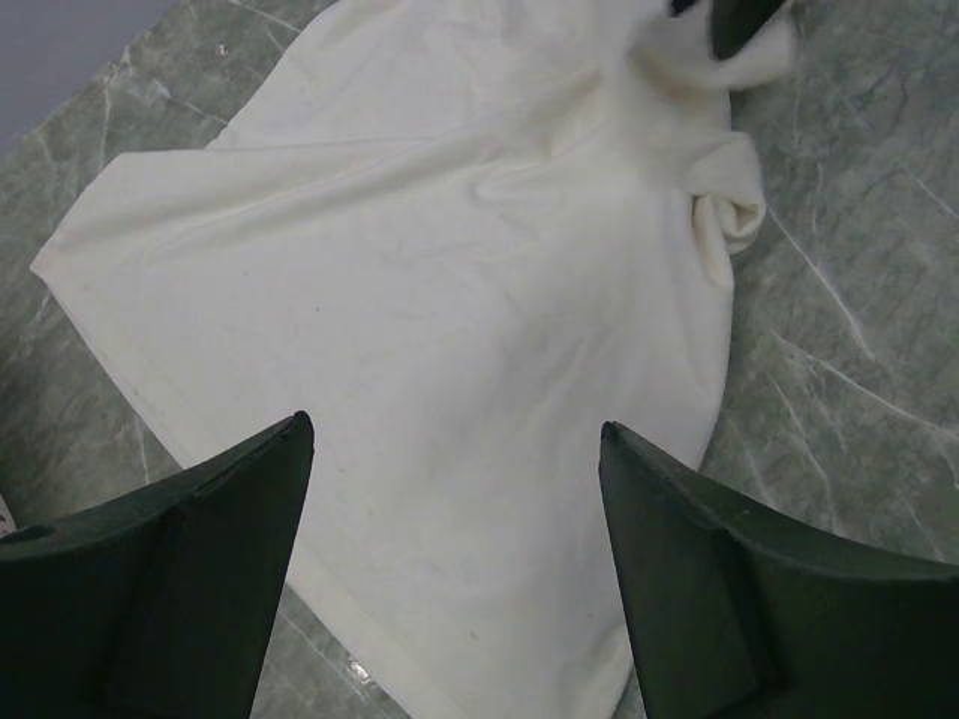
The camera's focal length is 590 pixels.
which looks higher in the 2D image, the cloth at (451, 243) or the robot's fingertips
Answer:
The cloth at (451, 243).
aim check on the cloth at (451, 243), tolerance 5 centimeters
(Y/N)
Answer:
N.
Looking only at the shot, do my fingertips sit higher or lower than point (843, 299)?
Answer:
Lower.
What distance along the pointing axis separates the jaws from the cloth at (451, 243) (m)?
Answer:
Around 0.213 meters.
